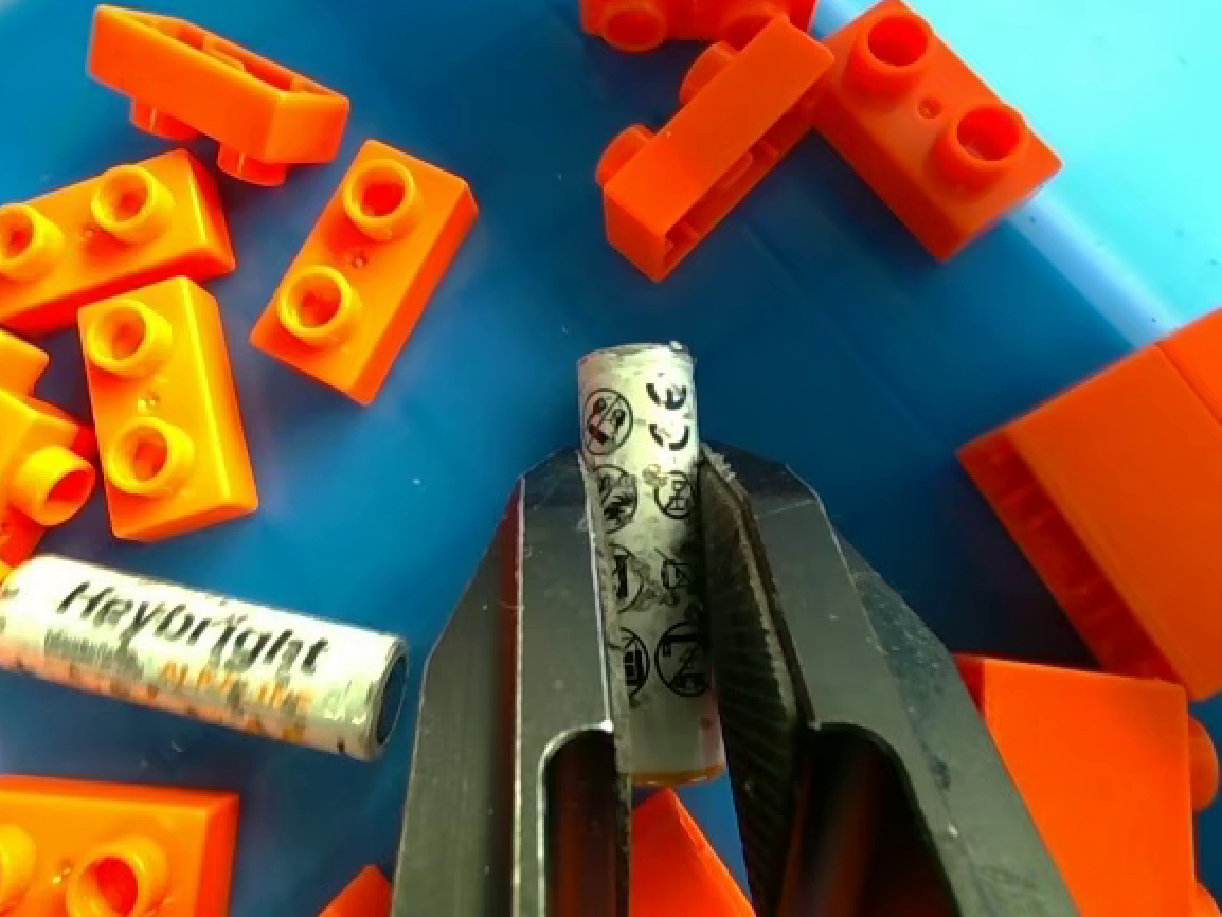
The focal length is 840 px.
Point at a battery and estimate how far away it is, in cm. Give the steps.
Position in the image: (642, 558)
Edge pixels: (632, 346), (669, 783)
Size in pixels = sqrt((669 - 632)^2 + (783 - 346)^2) = 439 px
True size ≈ 4.6 cm
Distance = focal length * true size / size in pixels = 840 * 4.6 / 439 = 8.8 cm
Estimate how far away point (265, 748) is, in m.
0.101
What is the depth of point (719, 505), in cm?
8.4
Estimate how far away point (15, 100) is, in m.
0.124
